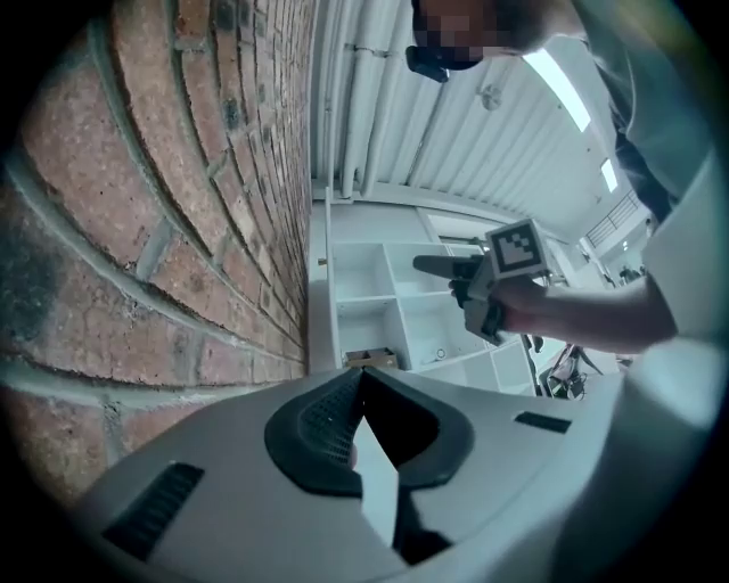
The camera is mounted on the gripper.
How far from the camera would you say the spot at pixel [477, 322] is (centimeters)?
Answer:
Approximately 21 centimetres
How far back from the lens is the spot at pixel [378, 333] (centimeters)?
Answer:
Approximately 86 centimetres
Is the spot at pixel [385, 267] more in the foreground than the spot at pixel [407, 182]? Write 1 for yes and 0 for no.
Answer:
1
Which is further into the scene, the spot at pixel [370, 338] or the spot at pixel [273, 159]?
Answer:
The spot at pixel [370, 338]
How far from the camera would you say the spot at pixel [375, 154] is (centimeters)?
Answer:
Approximately 94 centimetres
What's the straight distance from the spot at pixel [477, 322] over to the spot at pixel [407, 182] (centimeters)?
Answer:
Approximately 181 centimetres
